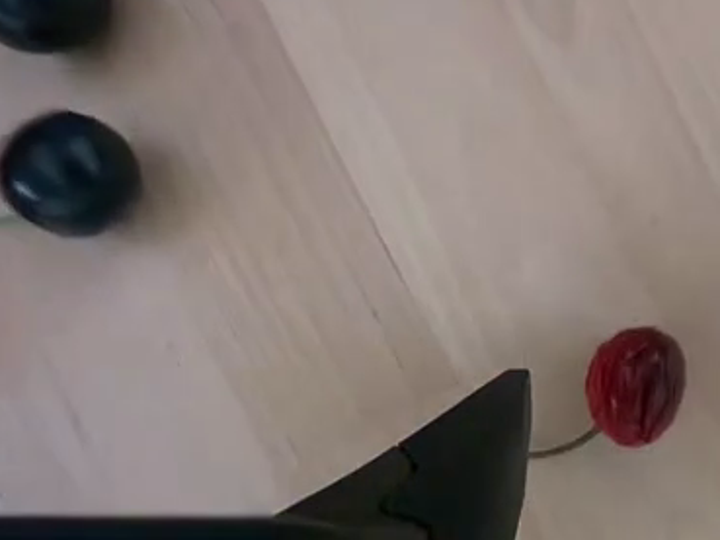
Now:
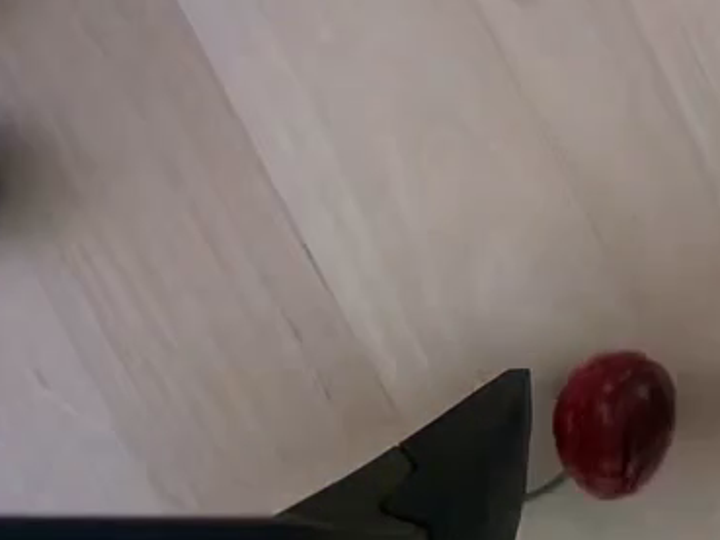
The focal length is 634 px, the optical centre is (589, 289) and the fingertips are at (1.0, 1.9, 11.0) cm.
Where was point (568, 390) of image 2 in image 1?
[597, 358]
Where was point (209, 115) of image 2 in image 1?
[306, 134]
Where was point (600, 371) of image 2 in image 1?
[622, 342]
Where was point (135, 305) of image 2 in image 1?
[246, 288]
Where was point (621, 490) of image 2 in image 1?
[641, 437]
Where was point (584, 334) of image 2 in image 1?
[609, 313]
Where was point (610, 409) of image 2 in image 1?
[631, 371]
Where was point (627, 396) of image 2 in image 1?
[644, 363]
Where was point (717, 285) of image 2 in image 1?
[719, 273]
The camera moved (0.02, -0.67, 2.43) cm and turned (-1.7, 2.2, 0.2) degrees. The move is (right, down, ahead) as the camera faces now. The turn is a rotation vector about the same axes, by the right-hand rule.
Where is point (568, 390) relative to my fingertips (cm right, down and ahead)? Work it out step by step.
Match in image 1: (597, 358)
Lens distortion: small
Without the rotation = (597, 358) rotated by (1.7, -2.2, -0.2) degrees = (573, 339)
Parallax in y = 339 − 390 = -51 px
Pixels from centre = 339 − 289 = 50 px
Depth = (focal length × move down − pixels from centre × move ahead) ÷ parallax = (634 × (-0.67) − 50 × 2.43) ÷ (-51) = (-424.78 − 121.5) ÷ (-51) = -546.28 ÷ (-51) = 10.7 cm
Right of the camera = (x − centre x) × depth ÷ focal length = (568 − 589) × 10.7 ÷ 634 = -0.4 cm
Down from the camera = (y − centre y) × depth ÷ focal length = (390 − 289) × 10.7 ÷ 634 = 1.7 cm
Offset = (right, down, depth) − fingertips = (-0.4, 1.7, 10.7) − (1.0, 1.9, 11.0) = (-1.4, -0.2, -0.3) cm
Between the fingers? yes
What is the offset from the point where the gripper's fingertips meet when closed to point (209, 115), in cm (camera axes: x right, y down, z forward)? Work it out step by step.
Match in image 1: (306, 134)
Lens distortion: small
Without the rotation = (306, 134) rotated by (1.7, -2.2, -0.2) degrees = (273, 112)
Parallax in x = 273 − 209 = 64 px
Pixels from centre = 273 − 589 = -316 px
Depth = (focal length × move right − pixels from centre × move ahead) ÷ parallax = (634 × 0.02 − (-316) × 2.43) ÷ 64 = (12.68 − (-767.88)) ÷ 64 = 780.56 ÷ 64 = 12.2 cm
Right of the camera = (x − centre x) × depth ÷ focal length = (209 − 589) × 12.2 ÷ 634 = -7.3 cm
Down from the camera = (y − centre y) × depth ÷ focal length = (115 − 289) × 12.2 ÷ 634 = -3.3 cm
Offset = (right, down, depth) − fingertips = (-7.3, -3.3, 12.2) − (1.0, 1.9, 11.0) = (-8.3, -5.2, 1.2) cm
Between the fingers? no
